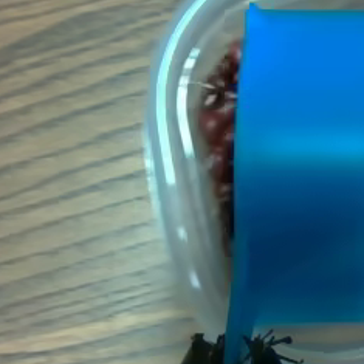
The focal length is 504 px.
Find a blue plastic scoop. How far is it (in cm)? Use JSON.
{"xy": [350, 164], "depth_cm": 10.1}
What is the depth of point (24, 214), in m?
0.195
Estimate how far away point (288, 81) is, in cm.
10.5
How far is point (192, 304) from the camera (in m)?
0.192
